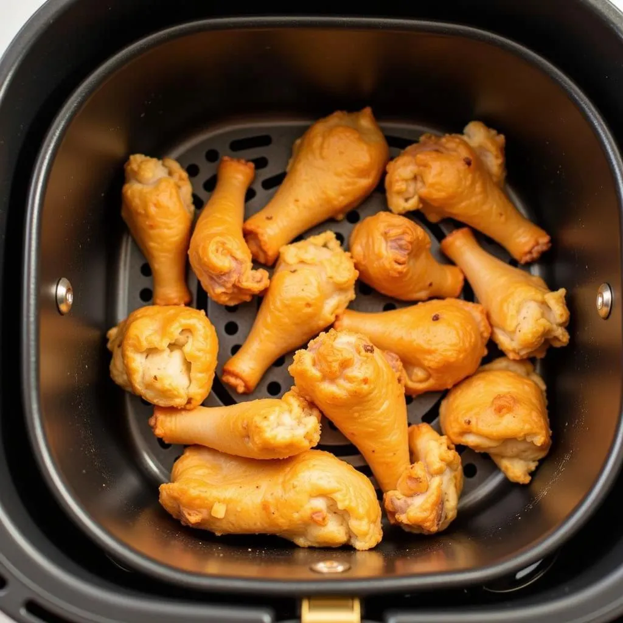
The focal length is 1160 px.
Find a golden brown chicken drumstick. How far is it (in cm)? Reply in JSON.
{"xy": [274, 498], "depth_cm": 47.0}
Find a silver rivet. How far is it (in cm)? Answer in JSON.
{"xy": [330, 567], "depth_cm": 44.8}
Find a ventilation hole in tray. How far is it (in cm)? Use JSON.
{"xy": [250, 143], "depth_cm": 54.8}
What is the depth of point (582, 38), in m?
0.472
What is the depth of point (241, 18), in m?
0.484
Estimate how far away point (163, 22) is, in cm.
48.8
